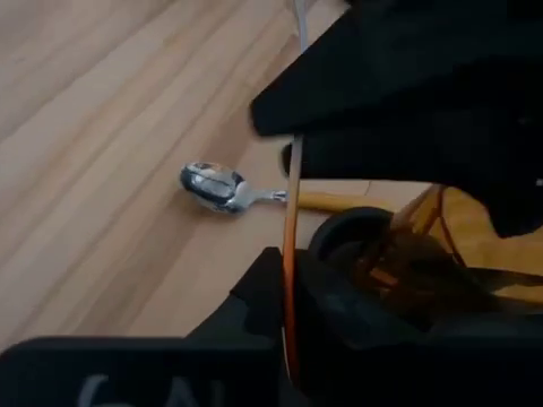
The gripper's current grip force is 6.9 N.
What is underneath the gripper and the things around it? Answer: A wooden surface
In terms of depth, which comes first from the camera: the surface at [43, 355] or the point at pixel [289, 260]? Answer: the surface at [43, 355]
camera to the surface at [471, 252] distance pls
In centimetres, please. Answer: 19.0 centimeters
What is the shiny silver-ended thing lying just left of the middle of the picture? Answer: A spoon
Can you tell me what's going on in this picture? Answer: A dark gripper holds a thin, shiny orange-tinted object above a wooden surface where a spoon with a yellowish handle lies near a round black object.
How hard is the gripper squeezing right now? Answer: The gripper is squeezing with a force of 6.9 N.
